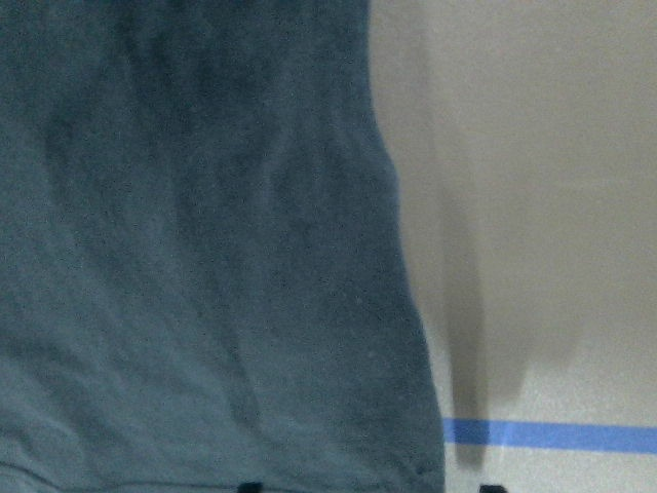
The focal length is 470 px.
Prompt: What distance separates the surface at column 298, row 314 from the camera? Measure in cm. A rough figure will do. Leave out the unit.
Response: 14

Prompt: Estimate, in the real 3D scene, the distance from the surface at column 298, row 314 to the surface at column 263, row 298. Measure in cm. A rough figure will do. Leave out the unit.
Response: 1

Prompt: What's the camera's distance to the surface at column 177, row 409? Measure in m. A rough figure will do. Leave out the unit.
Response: 0.16

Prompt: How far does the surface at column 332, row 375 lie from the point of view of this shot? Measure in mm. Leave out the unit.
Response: 144

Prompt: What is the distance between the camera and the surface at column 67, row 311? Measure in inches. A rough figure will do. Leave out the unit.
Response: 6

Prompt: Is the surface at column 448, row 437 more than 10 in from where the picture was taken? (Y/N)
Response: N

